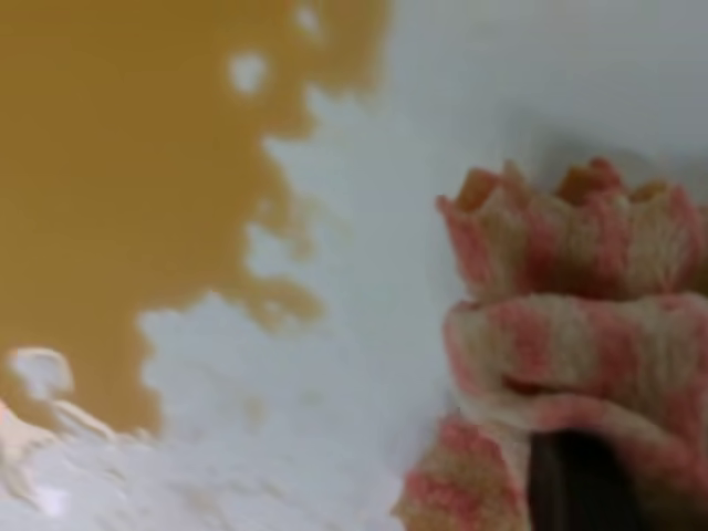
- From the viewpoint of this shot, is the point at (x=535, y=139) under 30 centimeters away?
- yep
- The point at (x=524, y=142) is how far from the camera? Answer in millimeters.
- 145 millimeters
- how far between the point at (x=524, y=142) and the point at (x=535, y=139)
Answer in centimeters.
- 0.3 centimeters
